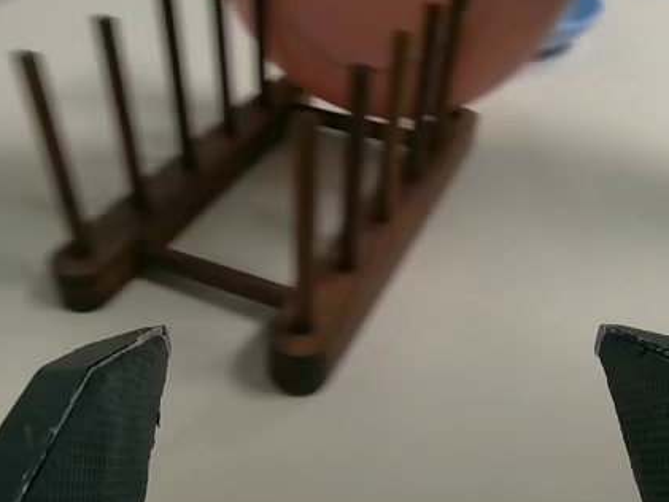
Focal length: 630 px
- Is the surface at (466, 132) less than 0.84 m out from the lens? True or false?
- True
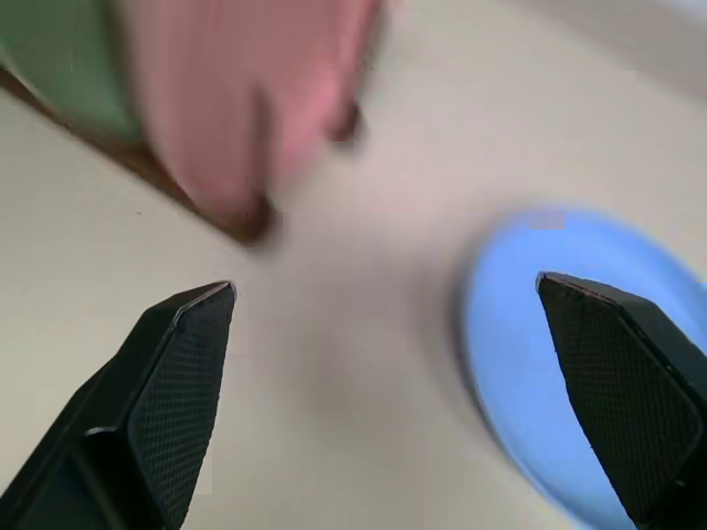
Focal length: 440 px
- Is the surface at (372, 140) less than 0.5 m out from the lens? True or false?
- True
